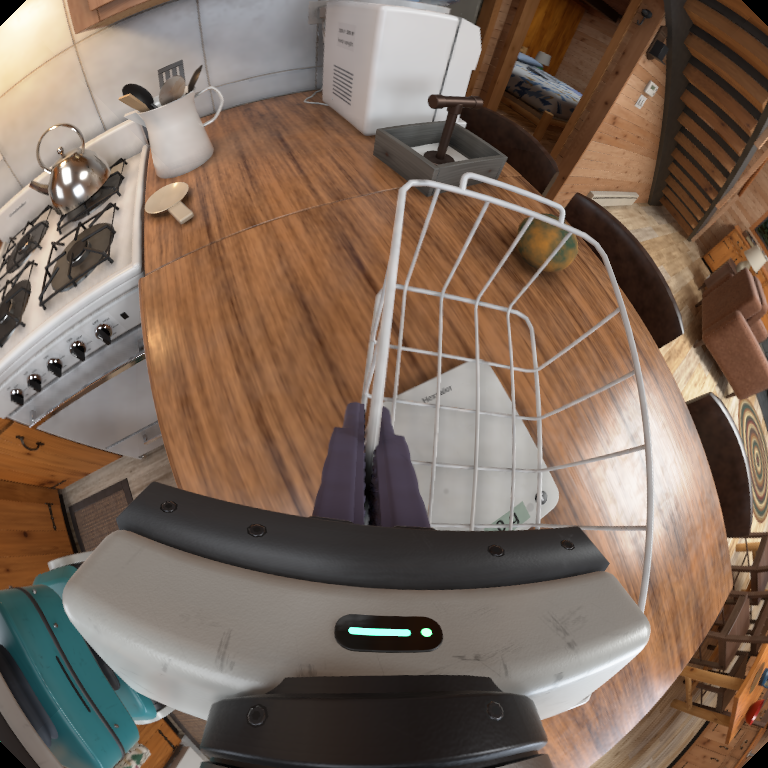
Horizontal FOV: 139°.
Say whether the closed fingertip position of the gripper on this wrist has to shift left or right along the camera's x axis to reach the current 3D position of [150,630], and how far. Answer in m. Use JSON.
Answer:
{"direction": "left", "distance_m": 0.026}

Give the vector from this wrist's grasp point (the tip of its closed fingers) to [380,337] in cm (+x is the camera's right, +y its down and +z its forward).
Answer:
(1.0, -4.9, -4.1)

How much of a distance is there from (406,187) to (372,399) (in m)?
0.174

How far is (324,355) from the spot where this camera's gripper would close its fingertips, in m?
0.199

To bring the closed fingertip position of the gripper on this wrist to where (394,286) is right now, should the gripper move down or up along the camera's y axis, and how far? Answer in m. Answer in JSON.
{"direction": "up", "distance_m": 0.081}

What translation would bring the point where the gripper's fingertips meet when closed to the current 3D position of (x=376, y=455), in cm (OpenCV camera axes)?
(0.8, 0.7, -7.0)

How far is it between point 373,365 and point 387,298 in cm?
7.5

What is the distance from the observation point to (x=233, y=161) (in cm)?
51.2

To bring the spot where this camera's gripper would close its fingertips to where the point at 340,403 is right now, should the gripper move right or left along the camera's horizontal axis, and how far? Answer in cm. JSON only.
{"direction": "left", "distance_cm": 3.9}

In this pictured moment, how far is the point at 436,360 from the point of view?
15.84 inches

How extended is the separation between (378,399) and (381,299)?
13.2 centimetres

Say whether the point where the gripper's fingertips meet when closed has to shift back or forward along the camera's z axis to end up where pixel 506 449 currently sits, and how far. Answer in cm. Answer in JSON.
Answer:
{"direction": "forward", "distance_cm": 14.8}

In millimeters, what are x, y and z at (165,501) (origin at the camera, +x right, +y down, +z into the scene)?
(-55, 30, 63)

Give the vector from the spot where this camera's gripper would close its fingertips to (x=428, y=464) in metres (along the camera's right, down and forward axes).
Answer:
(0.055, 0.054, 0.094)

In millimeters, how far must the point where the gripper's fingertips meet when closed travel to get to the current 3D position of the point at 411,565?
146

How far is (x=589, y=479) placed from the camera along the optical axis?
373mm

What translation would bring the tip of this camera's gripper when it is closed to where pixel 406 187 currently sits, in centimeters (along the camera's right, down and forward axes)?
(2.9, -17.8, 0.8)

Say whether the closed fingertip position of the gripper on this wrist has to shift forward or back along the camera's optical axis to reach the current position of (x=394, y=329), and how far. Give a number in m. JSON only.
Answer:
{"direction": "forward", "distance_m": 0.203}

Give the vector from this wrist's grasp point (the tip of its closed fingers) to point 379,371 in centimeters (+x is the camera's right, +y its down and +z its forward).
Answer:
(1.0, -3.1, -4.9)

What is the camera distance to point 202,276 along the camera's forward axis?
40.5cm
